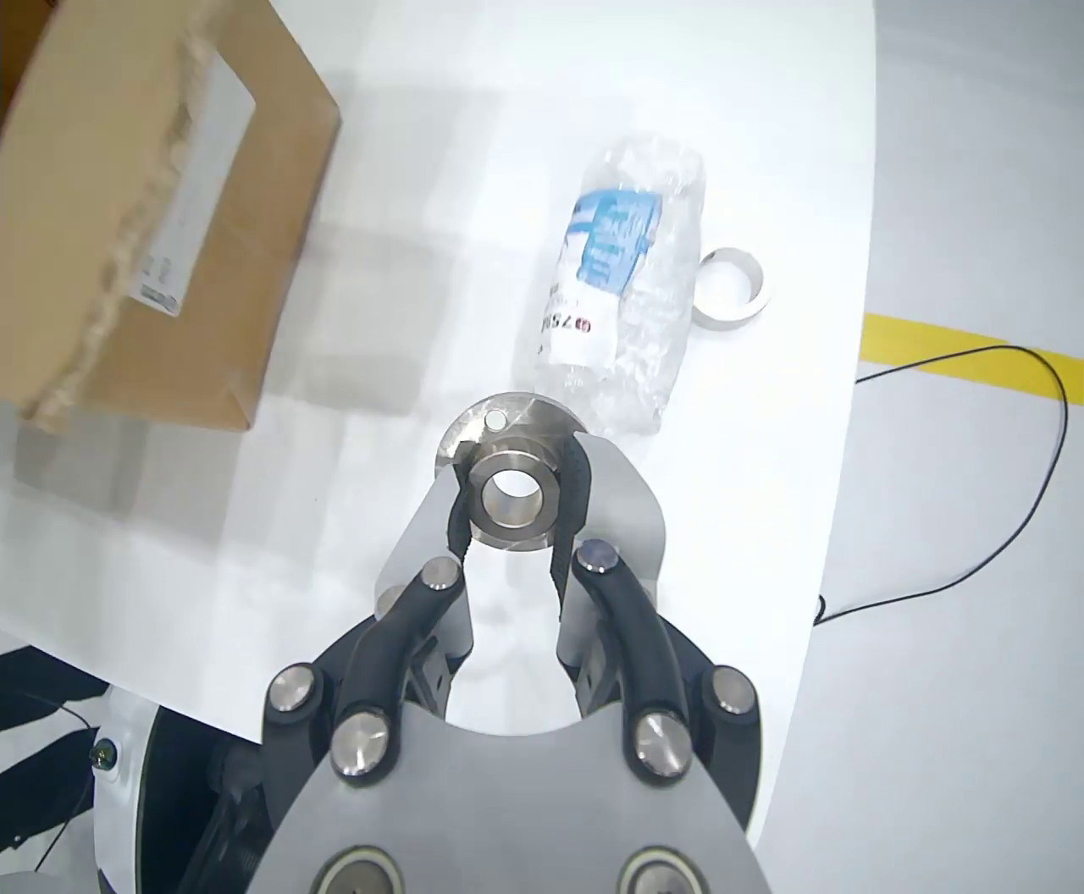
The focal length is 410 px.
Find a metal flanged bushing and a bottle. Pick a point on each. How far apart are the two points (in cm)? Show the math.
Metal flanged bushing: pixel (513, 436), depth ≈ 12.3 cm
Bottle: pixel (619, 308), depth ≈ 20.2 cm
Offset across the image ≈ 8.0 cm
Depth offset = 20.2 − 12.3 = 7.9 cm
Straight-line distance = √(offset across the image² + depth offset²) = √(8.0² + 7.9²) = 11.2 cm
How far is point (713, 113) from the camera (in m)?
0.25
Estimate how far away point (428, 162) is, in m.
0.27
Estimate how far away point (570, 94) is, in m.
0.26
